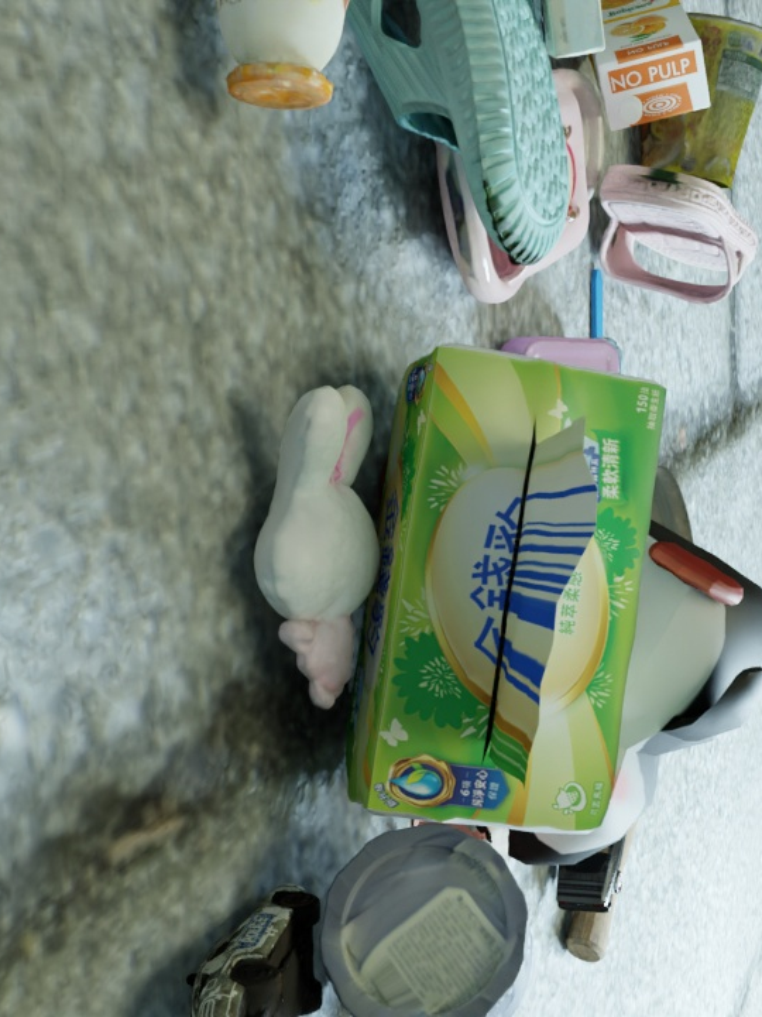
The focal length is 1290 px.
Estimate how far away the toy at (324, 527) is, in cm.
50.6
